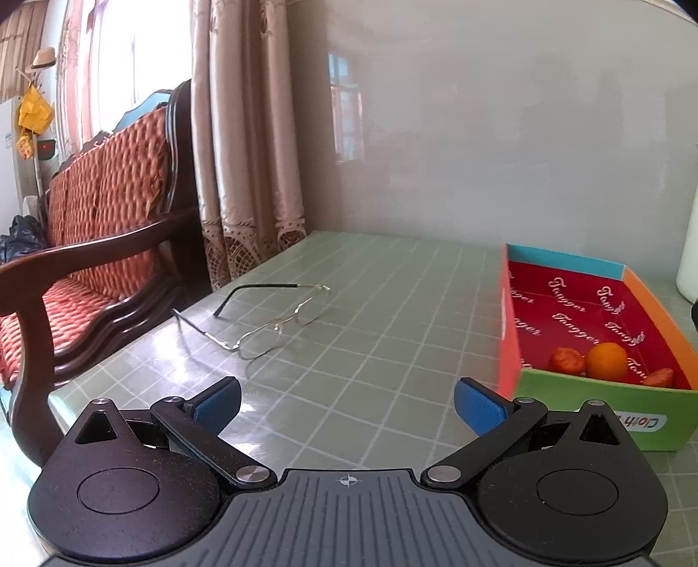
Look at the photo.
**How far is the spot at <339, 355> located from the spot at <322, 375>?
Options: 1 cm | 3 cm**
3 cm

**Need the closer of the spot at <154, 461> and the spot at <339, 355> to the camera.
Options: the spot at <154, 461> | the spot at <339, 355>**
the spot at <154, 461>

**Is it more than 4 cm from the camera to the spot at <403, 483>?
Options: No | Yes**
Yes

